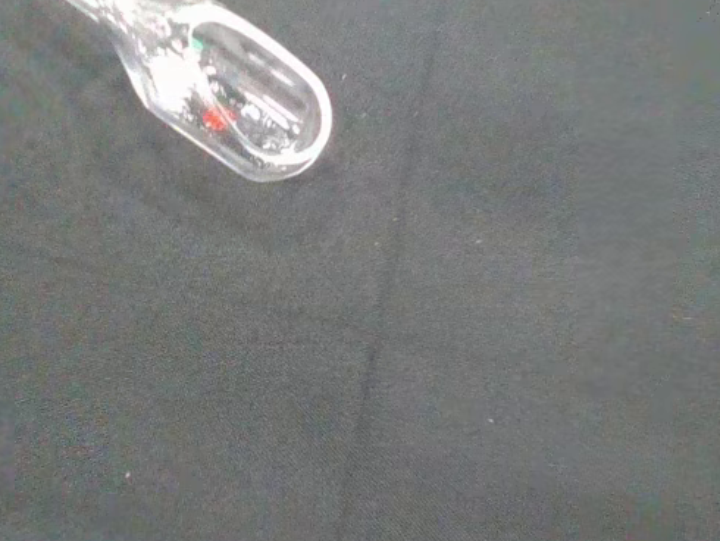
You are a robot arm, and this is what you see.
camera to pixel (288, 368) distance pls It's roughly 24.4 centimeters from the lens.
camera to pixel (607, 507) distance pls It's roughly 24.7 centimeters from the lens.
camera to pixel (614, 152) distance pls It's roughly 30.8 centimeters from the lens.
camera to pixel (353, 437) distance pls It's roughly 23.9 centimeters from the lens.
